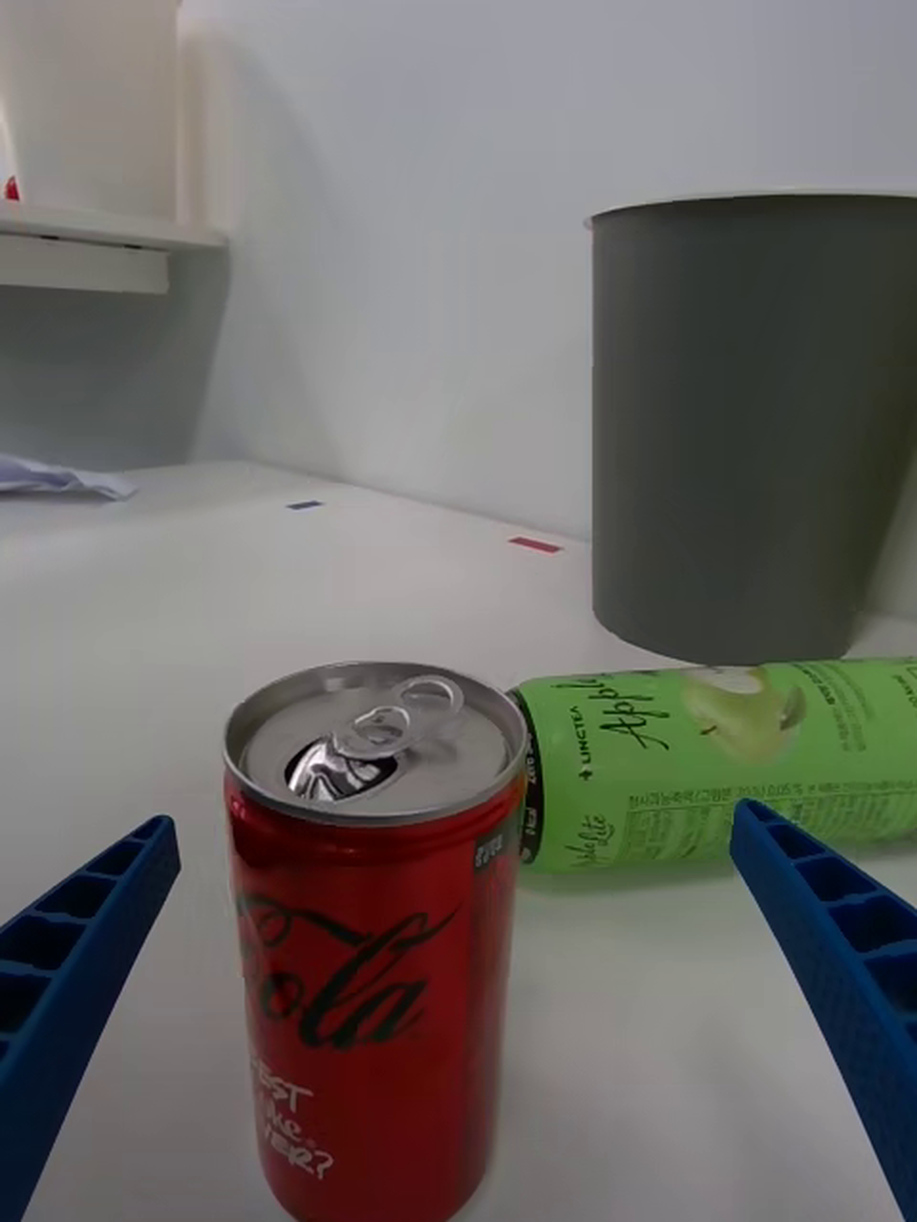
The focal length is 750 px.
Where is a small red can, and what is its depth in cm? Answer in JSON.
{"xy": [371, 946], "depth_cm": 11.5}
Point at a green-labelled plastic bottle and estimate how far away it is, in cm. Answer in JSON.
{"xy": [719, 764], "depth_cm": 22.6}
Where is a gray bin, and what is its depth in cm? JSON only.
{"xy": [757, 422], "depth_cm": 35.4}
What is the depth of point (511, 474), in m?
0.695
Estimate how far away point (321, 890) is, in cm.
11.2
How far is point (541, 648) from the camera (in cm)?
42.9
